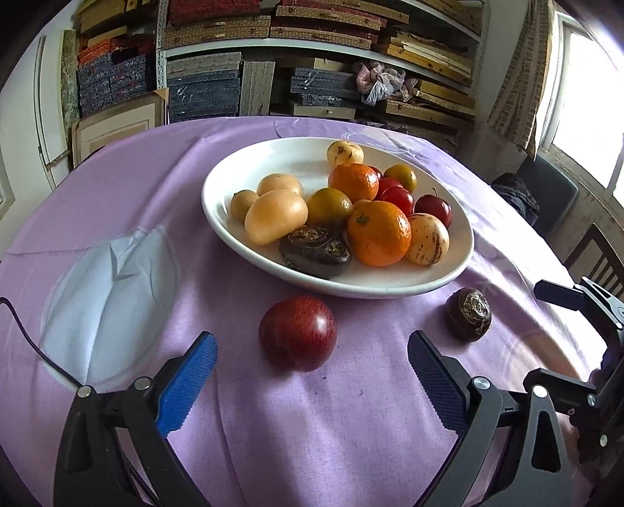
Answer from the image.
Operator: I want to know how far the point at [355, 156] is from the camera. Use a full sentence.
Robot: Seen from the camera, the point at [355, 156] lies at a depth of 26.3 centimetres.
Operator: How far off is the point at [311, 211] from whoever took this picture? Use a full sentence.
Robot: The point at [311, 211] appears at a camera distance of 18.0 centimetres.
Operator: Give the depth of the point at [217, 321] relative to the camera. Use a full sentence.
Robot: The distance between the lens and the point at [217, 321] is 14.1 centimetres.
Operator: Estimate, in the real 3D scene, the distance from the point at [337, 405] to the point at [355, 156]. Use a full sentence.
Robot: The point at [355, 156] lies at a distance from the point at [337, 405] of about 25.6 centimetres.
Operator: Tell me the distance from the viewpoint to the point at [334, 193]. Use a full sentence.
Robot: The point at [334, 193] is at a depth of 18.0 centimetres.
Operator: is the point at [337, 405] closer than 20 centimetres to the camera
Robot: yes
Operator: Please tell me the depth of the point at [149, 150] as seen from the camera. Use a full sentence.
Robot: The photo places the point at [149, 150] at a depth of 34.0 centimetres.
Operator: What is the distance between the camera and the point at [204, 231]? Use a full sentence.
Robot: The depth of the point at [204, 231] is 19.5 centimetres.
